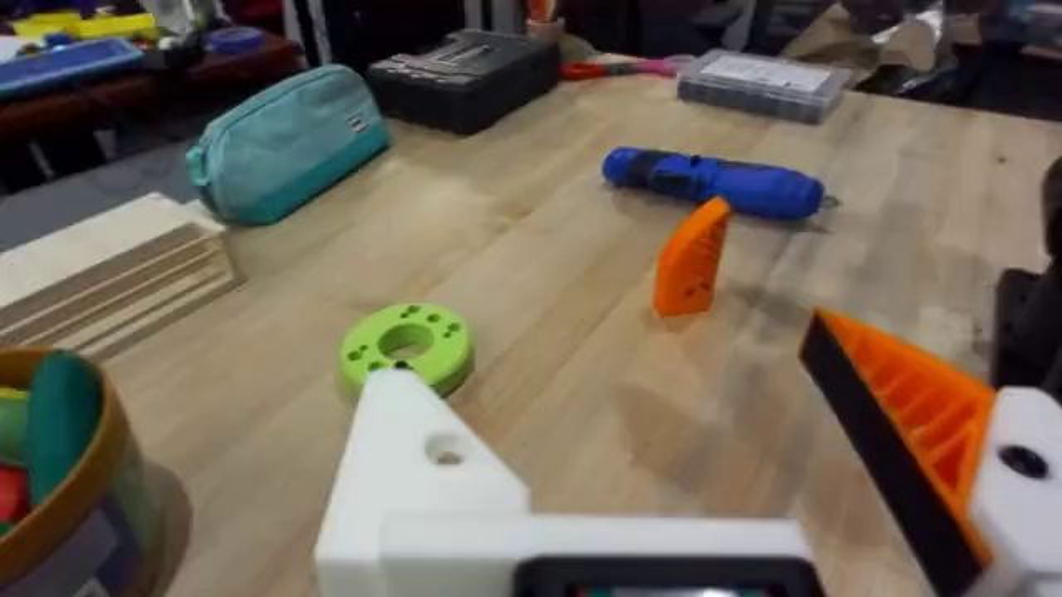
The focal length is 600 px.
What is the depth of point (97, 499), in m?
0.247
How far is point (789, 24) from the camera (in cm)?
164.0
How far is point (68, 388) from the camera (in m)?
0.264
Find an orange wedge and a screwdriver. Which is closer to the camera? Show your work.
Orange wedge: at (692, 257), depth ≈ 42.6 cm
Screwdriver: at (714, 179), depth ≈ 55.8 cm
Depths: 42.6 < 55.8
Closer to the camera: orange wedge
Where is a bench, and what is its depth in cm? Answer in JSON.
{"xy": [548, 284], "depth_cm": 49.2}
